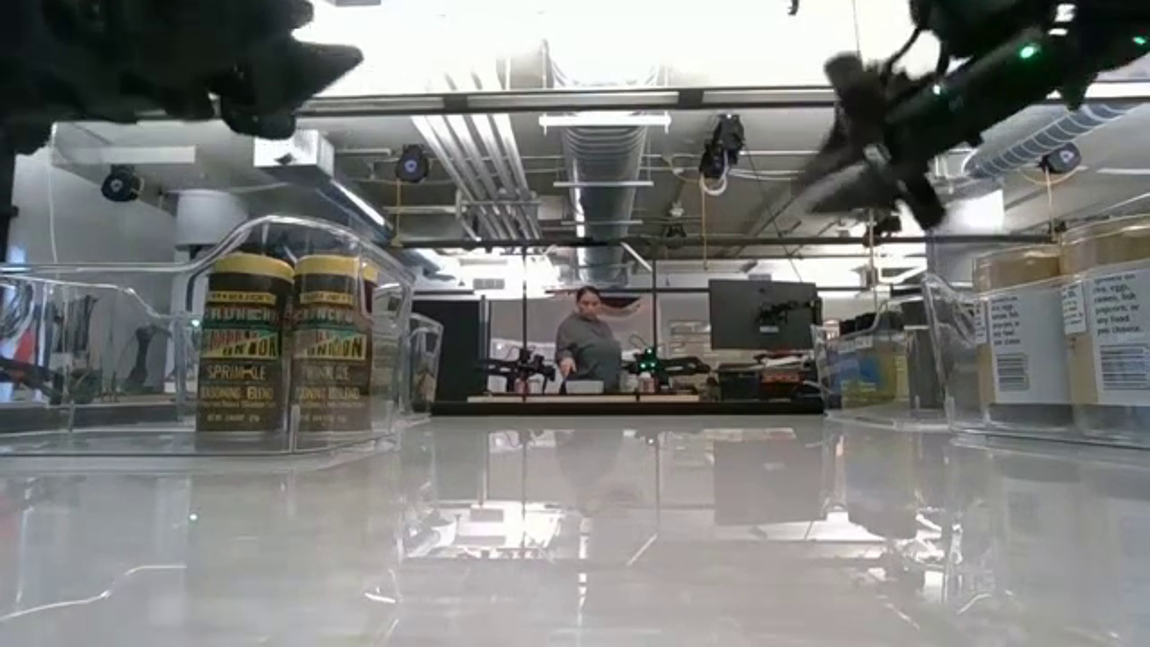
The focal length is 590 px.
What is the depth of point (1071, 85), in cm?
42.9
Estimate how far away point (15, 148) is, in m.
0.35
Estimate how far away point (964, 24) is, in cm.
46.6
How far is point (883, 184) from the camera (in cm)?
53.2
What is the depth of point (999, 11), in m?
0.46
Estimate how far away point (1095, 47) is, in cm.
43.6
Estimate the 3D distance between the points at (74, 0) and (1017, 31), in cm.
59.1
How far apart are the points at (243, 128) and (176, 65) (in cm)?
10.5
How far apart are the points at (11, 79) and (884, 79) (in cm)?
60.4
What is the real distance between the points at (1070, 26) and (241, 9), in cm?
55.8
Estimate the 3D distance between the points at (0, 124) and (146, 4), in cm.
14.1
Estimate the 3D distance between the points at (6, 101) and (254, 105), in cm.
11.3
